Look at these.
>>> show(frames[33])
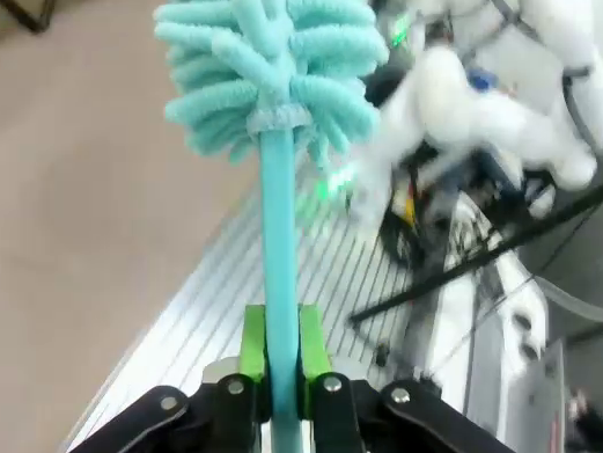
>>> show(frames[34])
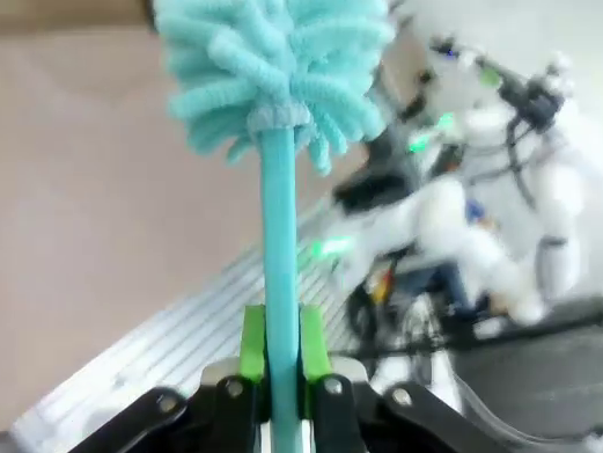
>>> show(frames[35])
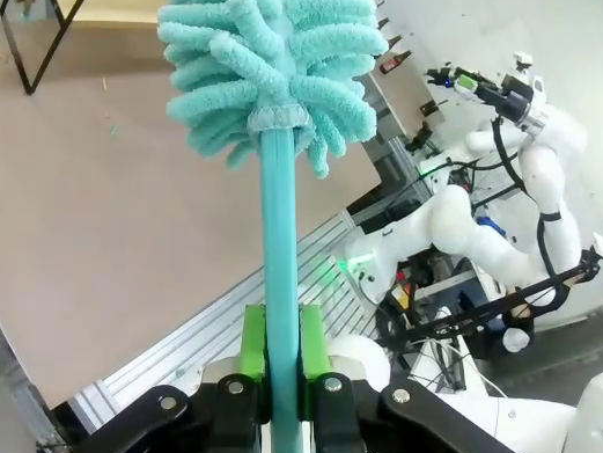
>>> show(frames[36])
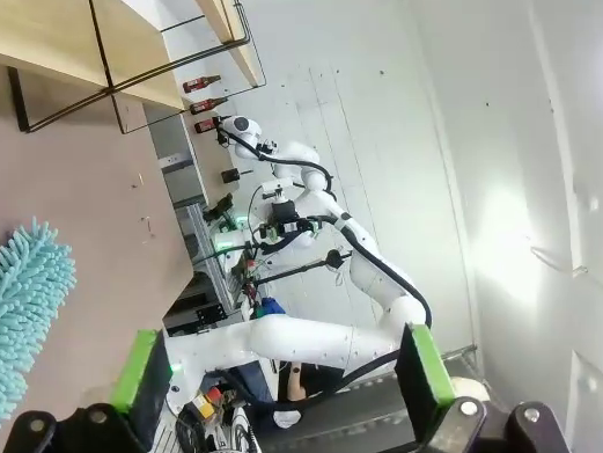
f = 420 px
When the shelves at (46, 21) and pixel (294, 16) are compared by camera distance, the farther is pixel (294, 16).
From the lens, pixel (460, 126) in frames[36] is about 324.0 centimetres away.
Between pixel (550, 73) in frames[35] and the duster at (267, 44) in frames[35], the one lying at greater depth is pixel (550, 73) in frames[35].
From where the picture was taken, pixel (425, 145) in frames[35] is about 238.4 centimetres away.
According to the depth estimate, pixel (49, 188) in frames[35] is 51.9 centimetres from the camera.
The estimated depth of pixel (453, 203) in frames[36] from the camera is 383.5 centimetres.
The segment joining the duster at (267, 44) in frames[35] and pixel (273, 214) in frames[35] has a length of 4.9 centimetres.
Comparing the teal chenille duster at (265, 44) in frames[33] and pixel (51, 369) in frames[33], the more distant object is pixel (51, 369) in frames[33].
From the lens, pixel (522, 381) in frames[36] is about 315.3 centimetres away.
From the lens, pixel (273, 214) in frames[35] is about 12.2 centimetres away.
